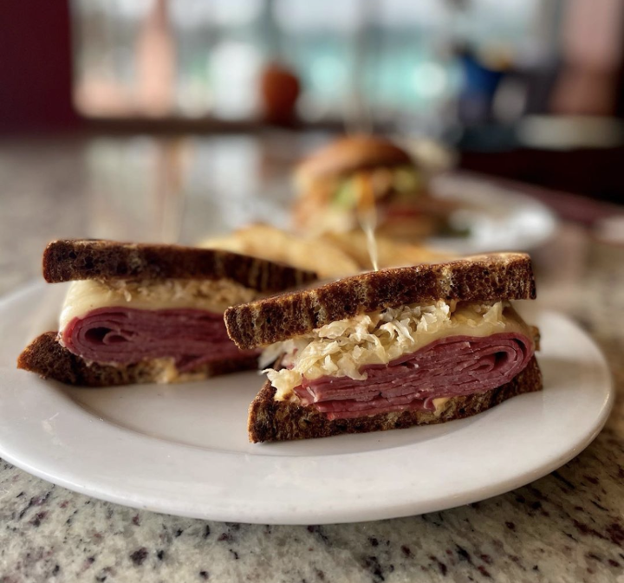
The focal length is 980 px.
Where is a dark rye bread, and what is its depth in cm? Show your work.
Position in the image: (380, 294)
Edge pixels: (227, 326), (531, 268)
Apparent span = sqrt((531 - 227)^2 + (326 - 268)^2) = 309 px
Real span ≈ 11.6 cm
Depth = focal length * real span / apparent span = 980 * 11.6 / 309 = 36.8 cm
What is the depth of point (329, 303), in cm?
36.3
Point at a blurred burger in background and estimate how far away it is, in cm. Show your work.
Position in the image: (362, 180)
Edge pixels: (295, 178), (452, 206)
Apparent span = sqrt((452 - 295)^2 + (206 - 178)^2) = 159 px
Real span ≈ 12.8 cm
Depth = focal length * real span / apparent span = 980 * 12.8 / 159 = 78.9 cm
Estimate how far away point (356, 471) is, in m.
0.322
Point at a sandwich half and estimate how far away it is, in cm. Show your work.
Position in the image: (392, 349)
Edge pixels: (267, 372), (535, 328)
Apparent span = sqrt((535 - 267)^2 + (372 - 328)^2) = 272 px
Real span ≈ 10.2 cm
Depth = focal length * real span / apparent span = 980 * 10.2 / 272 = 36.8 cm
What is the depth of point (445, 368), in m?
0.372
